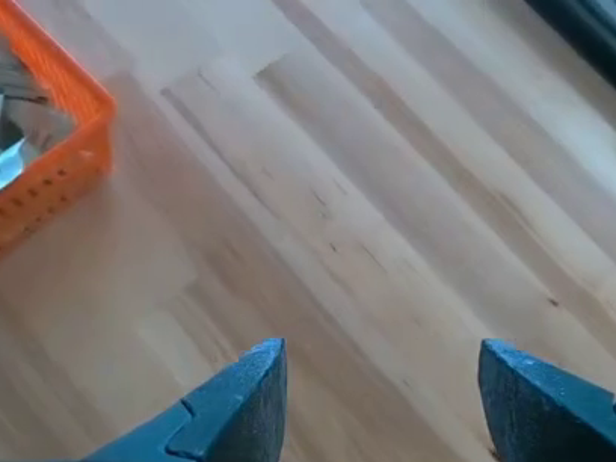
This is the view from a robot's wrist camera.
How big is the gap between the gripper tips and the orange bin seen at <5, 213>?
7 inches
